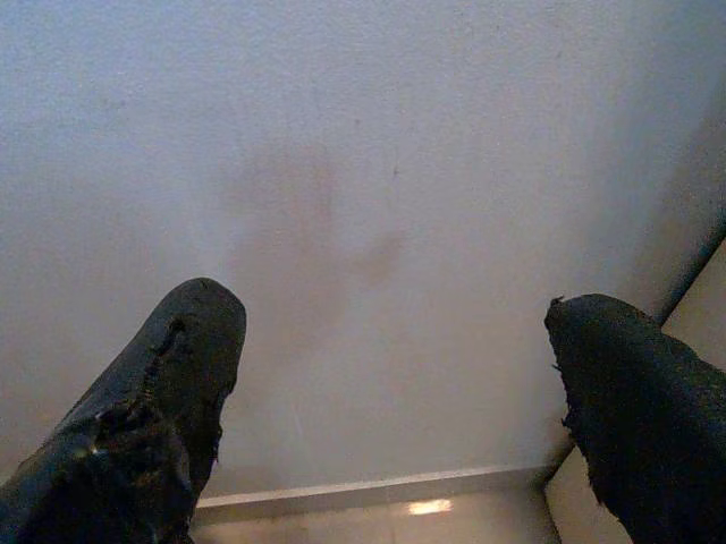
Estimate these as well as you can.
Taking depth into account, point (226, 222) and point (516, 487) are 77.4 centimeters apart.
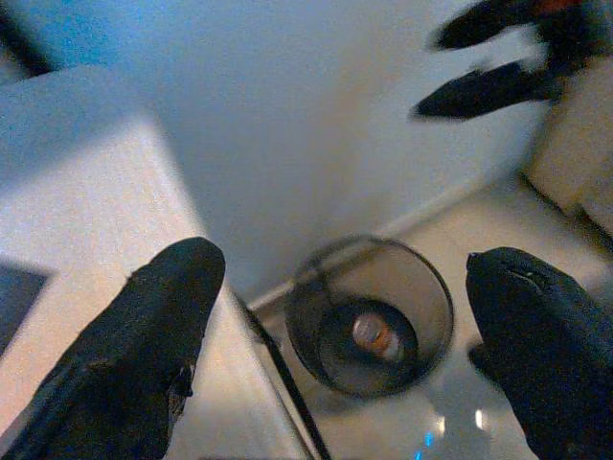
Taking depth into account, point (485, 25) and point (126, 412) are 32.1 centimeters apart.
